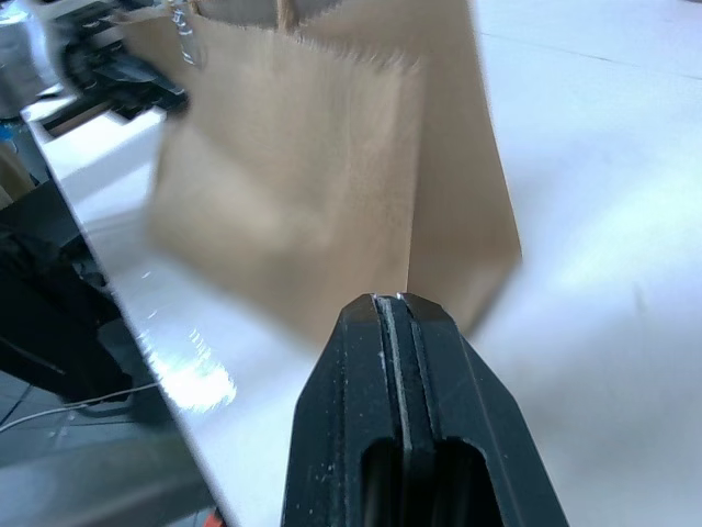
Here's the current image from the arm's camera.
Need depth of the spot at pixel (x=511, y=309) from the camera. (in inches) About 7.9 inches.
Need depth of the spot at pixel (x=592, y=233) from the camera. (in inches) About 8.5 inches.
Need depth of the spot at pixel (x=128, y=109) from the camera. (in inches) About 11.1 inches.
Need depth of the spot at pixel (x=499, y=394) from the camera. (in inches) About 2.5 inches.
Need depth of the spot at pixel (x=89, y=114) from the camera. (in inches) About 11.8 inches.
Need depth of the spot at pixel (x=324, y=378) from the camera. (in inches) About 2.6 inches.
